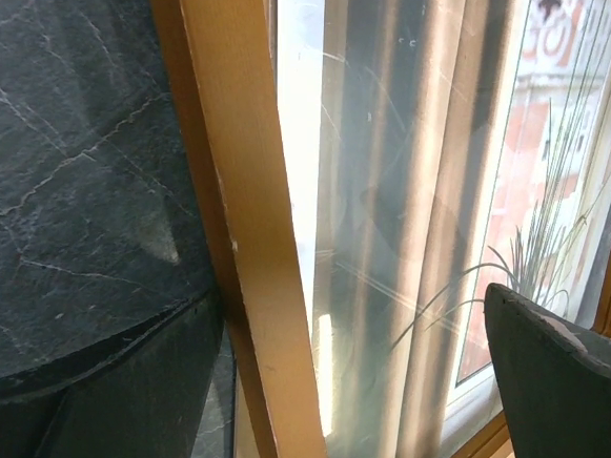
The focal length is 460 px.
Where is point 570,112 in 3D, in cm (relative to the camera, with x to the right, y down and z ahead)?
(15.3, -6.7, 24.7)

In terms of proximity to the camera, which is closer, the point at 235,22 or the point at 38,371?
the point at 38,371

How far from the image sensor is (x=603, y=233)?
0.339m

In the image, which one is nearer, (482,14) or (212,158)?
(212,158)

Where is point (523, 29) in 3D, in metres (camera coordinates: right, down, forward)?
(0.099, -0.091, 0.198)

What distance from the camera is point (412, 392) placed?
245 mm

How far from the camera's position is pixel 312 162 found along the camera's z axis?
0.158 meters

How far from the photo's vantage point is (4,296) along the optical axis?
120 millimetres

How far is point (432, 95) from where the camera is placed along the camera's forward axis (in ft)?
0.589

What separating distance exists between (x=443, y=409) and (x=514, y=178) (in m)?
0.148

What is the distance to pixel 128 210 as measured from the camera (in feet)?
0.428

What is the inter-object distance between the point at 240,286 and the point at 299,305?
0.025 meters

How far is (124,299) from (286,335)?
0.050 meters

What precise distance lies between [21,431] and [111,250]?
0.072 meters

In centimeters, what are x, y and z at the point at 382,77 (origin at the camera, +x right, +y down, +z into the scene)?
(2.8, -5.5, 16.3)

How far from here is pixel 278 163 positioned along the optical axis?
0.131 meters

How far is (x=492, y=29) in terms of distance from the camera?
0.187m

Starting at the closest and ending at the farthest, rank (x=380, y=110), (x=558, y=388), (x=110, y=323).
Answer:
1. (x=558, y=388)
2. (x=110, y=323)
3. (x=380, y=110)

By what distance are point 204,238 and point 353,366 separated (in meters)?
0.102

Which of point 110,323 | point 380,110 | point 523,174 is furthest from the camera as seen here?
point 523,174

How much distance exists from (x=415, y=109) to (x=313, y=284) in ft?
0.261

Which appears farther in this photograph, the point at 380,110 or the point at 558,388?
the point at 380,110

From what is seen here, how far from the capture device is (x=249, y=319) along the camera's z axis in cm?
14.1
